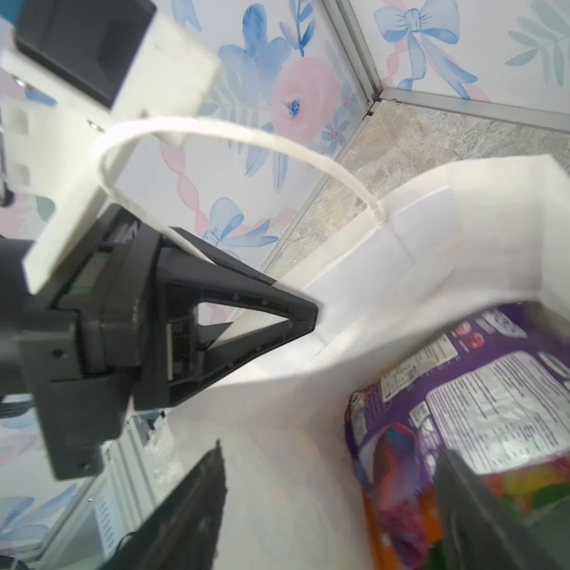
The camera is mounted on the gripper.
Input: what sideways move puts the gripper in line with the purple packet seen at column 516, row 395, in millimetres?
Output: Right by 102 millimetres
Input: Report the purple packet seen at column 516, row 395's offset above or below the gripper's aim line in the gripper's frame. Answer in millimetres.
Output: Down by 40 millimetres
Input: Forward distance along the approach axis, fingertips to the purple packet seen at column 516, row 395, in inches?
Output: 2.6 inches
